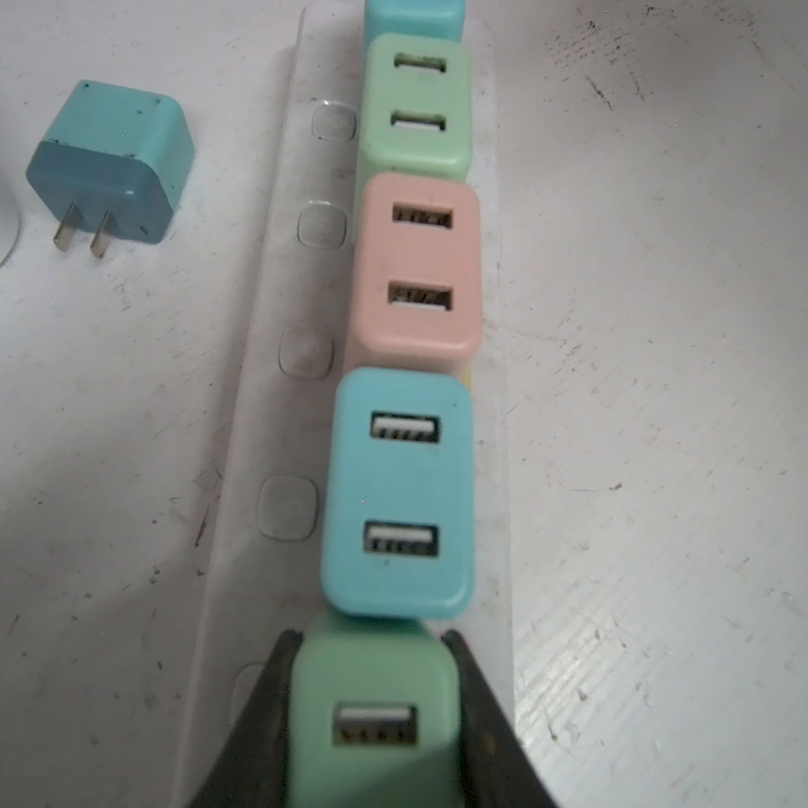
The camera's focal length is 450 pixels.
1. For a person facing the camera, which one is on their left, the teal charger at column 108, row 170 or the blue socket block at column 399, row 489?
The blue socket block.
2. If a tool sweeps the blue socket block at column 399, row 489 rightward in the camera image, does the blue socket block at column 399, row 489 get closer to the teal charger?
No.
3. A scan reads the image's pixels row by row starting from the bottom. Which does it reach first, the blue socket block at column 399, row 489 or the teal charger?
The blue socket block.
